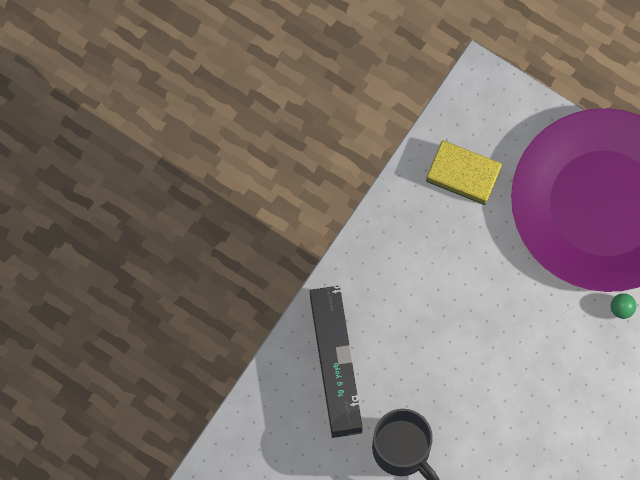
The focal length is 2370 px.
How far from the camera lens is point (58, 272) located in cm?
398.2

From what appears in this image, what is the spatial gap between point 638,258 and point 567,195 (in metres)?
0.133

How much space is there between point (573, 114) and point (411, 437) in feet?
1.674

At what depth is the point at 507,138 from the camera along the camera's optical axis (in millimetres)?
3346

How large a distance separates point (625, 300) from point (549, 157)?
0.766 feet

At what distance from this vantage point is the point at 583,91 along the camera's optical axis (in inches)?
159.90

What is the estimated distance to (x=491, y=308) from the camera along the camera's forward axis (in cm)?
328.5

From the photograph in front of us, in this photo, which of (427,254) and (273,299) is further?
(273,299)

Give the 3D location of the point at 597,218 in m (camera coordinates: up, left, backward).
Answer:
(0.030, -0.387, -3.313)

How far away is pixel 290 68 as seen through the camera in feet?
13.360

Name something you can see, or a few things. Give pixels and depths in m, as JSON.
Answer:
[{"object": "ball", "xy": [623, 306], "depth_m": 3.250}, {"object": "box", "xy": [336, 361], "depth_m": 3.218}]

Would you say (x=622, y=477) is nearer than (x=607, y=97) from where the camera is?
Yes

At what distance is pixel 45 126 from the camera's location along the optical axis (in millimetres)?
4046

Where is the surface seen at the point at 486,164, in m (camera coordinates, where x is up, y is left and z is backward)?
(0.105, -0.232, -3.309)

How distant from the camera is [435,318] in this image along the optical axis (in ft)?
10.765

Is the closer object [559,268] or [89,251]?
[559,268]

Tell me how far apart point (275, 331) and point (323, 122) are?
0.840 m

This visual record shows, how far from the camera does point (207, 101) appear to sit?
4057mm
